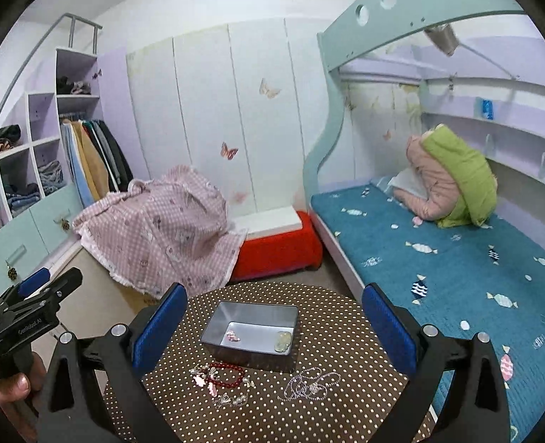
> Please tell me the depth of pixel [309, 57] as seen from the camera. Give it in feet. A rough figure will do. Answer in JSON.
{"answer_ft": 4}
> From where this photo was taken, how far away is pixel [393, 103], in feet? A rough figure will do. Answer in JSON.
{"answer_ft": 4}
> How far off is pixel [237, 140] from whoever took this picture, in feet? A rough figure will do. Answer in JSON.
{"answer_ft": 5}
> which one closer to camera, pixel [99, 307] or pixel [315, 175]? Answer in JSON.
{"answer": "pixel [99, 307]"}
> How far does the camera sit from pixel [272, 181], in feet? A rough figure will do. Answer in JSON.
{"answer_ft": 5}
> please estimate depth for pixel [299, 227]
Give it in feet. A rough figure will do. Answer in JSON.
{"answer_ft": 5}
> What is the direct line distance between pixel [315, 175] and pixel [272, 181], in feet? A rough figure will do. Answer in JSON.
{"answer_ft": 1}
